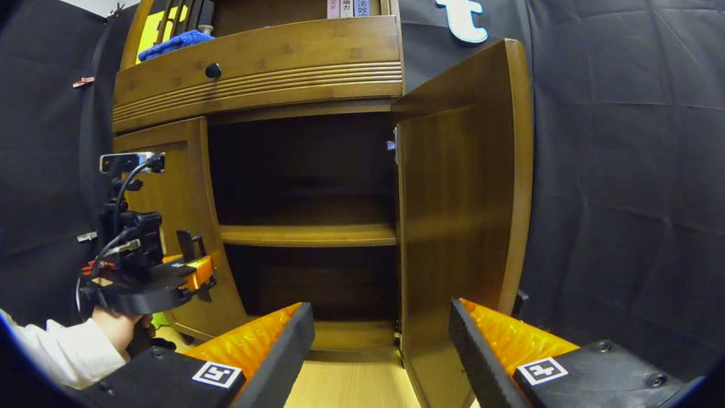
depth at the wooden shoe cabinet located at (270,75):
35.0 centimeters
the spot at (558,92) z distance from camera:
79.1 centimeters
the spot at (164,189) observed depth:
40.4 centimeters
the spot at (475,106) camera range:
13.8 centimeters
